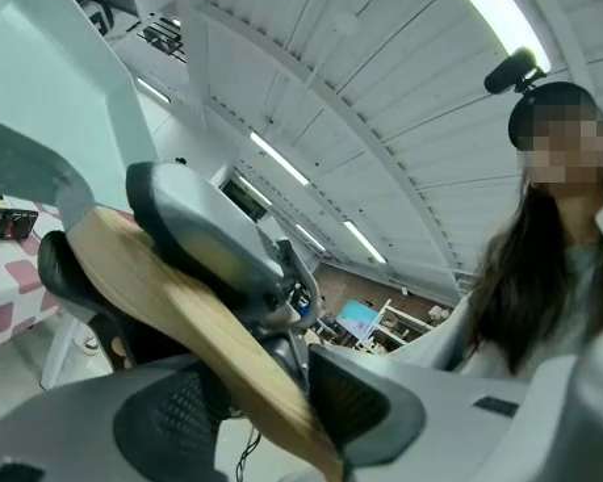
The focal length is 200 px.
Along the viewing direction, how far away is point <373, 276>? Answer: 4.35 m
Along the viewing direction, how far away is point <409, 129>? Answer: 1.70 m
Along the viewing direction, how far away is point <452, 195>? Answer: 1.95 m
Along the viewing direction, how far away is point <434, 141>? Answer: 1.62 m
Along the viewing direction, how far away is point <351, 225>? Answer: 3.42 m
Along the viewing direction, how far away is point <258, 117>? Answer: 2.95 m
What distance separates point <451, 206> from the camera? Answer: 2.09 m
Taking depth into account, what's the distance between point <258, 117> and point <373, 276>? Answer: 3.90 m
